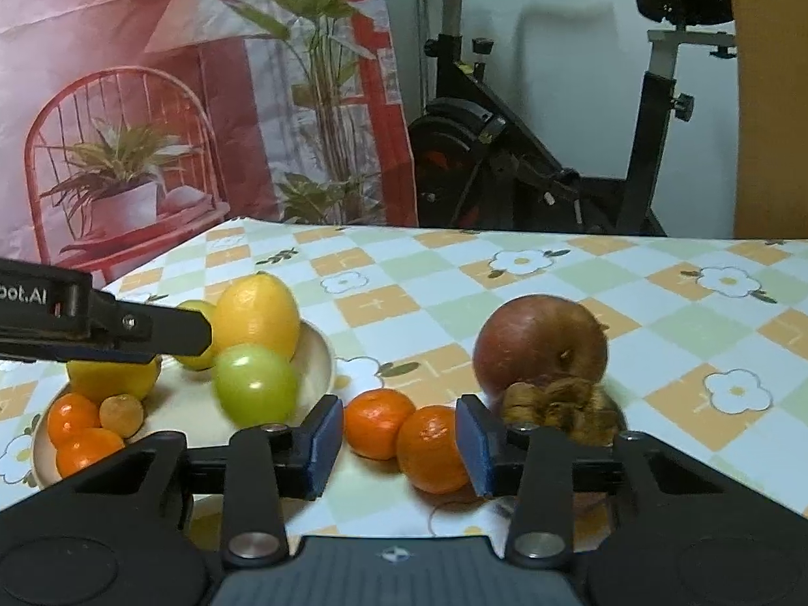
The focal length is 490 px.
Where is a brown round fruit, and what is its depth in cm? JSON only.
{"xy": [535, 337], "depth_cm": 21.1}
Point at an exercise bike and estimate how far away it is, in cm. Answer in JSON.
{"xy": [484, 172], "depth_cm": 120.6}
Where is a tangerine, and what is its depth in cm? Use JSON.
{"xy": [426, 443], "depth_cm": 19.2}
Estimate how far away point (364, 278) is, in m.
0.433
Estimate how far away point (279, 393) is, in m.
0.229
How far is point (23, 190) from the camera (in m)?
0.722
